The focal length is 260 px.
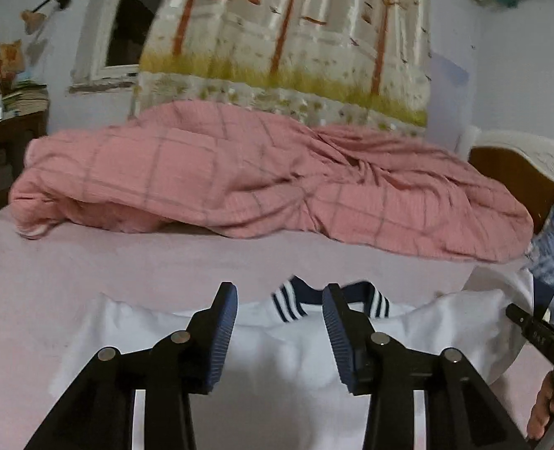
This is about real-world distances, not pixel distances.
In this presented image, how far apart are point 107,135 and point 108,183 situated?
122 millimetres

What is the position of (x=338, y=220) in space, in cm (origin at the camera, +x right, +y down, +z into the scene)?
(13.8, -1.1, 55.9)

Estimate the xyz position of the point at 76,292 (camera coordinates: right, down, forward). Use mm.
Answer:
(-284, 96, 269)

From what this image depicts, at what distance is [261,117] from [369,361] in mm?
690

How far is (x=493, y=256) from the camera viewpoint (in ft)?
1.842

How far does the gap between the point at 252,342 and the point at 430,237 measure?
514 mm

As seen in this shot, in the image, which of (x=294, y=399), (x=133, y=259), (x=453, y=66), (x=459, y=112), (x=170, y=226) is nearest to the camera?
(x=294, y=399)

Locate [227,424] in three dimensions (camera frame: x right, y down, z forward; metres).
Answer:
(-0.045, 0.183, 0.178)

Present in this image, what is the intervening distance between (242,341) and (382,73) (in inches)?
47.82

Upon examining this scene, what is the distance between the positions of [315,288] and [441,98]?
140.2 centimetres

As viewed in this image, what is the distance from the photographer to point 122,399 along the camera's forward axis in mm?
51

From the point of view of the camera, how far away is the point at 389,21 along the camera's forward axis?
838mm

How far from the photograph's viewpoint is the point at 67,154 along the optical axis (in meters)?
0.329

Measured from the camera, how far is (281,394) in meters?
0.220

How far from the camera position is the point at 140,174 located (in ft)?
1.235

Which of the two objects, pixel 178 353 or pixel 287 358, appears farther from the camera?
pixel 287 358

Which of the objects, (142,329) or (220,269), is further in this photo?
(220,269)

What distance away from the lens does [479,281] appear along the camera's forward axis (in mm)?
476

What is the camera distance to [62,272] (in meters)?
0.289

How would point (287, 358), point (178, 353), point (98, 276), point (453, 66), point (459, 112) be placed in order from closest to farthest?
1. point (178, 353)
2. point (287, 358)
3. point (98, 276)
4. point (453, 66)
5. point (459, 112)

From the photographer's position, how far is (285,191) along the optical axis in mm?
549

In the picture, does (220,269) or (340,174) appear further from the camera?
(340,174)

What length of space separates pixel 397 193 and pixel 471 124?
122.6 centimetres
